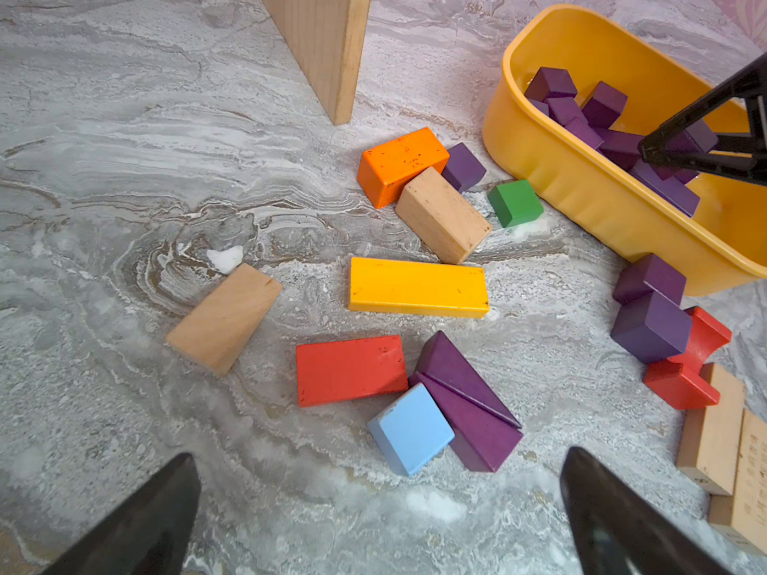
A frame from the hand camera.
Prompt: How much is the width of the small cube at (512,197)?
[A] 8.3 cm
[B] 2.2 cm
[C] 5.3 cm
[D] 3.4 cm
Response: [D]

